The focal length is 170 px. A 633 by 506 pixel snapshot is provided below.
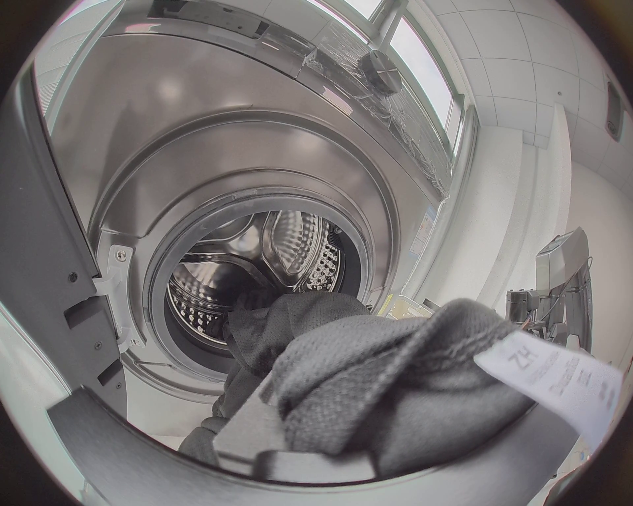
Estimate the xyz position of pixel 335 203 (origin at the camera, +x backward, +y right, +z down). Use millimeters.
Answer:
(-194, 22, -56)

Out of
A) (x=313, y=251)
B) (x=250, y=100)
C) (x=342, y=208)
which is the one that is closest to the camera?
(x=250, y=100)

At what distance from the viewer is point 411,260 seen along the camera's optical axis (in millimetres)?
342

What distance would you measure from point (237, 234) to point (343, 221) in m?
0.31

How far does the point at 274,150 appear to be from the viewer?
0.460 feet

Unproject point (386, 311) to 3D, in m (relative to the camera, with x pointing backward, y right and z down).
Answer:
(-0.376, 0.166, 0.139)

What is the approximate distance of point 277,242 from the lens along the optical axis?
1.614 ft

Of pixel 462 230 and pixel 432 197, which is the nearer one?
pixel 432 197

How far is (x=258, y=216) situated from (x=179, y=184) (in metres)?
0.32

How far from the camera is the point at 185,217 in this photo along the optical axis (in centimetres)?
12.3

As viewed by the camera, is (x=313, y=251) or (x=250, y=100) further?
(x=313, y=251)

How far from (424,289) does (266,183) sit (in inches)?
91.54

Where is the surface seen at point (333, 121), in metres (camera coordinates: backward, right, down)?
(-0.145, 0.017, -0.131)

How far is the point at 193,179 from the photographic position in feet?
0.39

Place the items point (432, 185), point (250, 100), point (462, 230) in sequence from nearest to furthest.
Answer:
1. point (250, 100)
2. point (432, 185)
3. point (462, 230)

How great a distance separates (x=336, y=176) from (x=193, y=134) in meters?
0.15

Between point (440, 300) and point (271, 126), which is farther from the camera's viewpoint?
point (440, 300)

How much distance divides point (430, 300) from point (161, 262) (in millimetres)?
2500

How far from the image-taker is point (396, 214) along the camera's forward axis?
0.25 meters

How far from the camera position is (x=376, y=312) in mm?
351

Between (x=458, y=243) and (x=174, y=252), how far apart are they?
8.139ft

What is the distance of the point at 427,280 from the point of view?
189.7 centimetres

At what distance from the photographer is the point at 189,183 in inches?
4.59
